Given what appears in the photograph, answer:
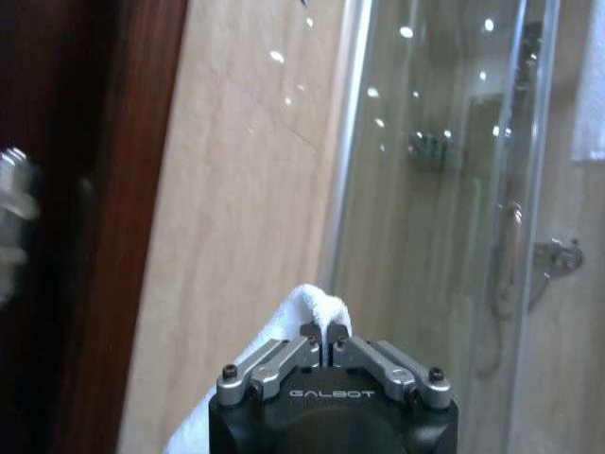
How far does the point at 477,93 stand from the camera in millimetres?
728

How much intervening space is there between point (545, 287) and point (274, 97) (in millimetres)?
1286

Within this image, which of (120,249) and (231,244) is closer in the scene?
(120,249)

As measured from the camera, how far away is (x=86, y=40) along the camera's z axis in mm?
412

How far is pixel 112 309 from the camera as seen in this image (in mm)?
392

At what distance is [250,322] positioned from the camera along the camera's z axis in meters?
0.628

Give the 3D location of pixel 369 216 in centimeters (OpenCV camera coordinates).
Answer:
(16.5, -2.9, 81.9)

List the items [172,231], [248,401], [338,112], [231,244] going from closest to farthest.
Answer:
[248,401]
[172,231]
[231,244]
[338,112]

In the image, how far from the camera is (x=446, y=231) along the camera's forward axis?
2.373 ft

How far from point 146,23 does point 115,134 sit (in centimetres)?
11.7

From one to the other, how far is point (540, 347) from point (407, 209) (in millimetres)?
932

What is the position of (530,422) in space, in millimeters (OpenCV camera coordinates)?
(901, 580, 1231)

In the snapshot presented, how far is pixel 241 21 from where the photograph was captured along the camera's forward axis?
0.540 m

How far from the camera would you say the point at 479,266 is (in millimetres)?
675

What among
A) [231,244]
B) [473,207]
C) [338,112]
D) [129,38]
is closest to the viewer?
[129,38]

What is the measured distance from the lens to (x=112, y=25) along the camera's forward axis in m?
0.396

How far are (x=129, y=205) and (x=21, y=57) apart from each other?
191 mm

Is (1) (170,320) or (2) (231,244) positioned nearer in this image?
(1) (170,320)

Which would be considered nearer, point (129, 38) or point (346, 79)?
point (129, 38)

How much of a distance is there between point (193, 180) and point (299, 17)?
0.373 metres

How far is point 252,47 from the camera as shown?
0.569 meters

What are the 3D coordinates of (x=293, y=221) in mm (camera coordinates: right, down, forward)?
(-32, -16, 721)

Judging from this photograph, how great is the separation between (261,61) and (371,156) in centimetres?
37.5
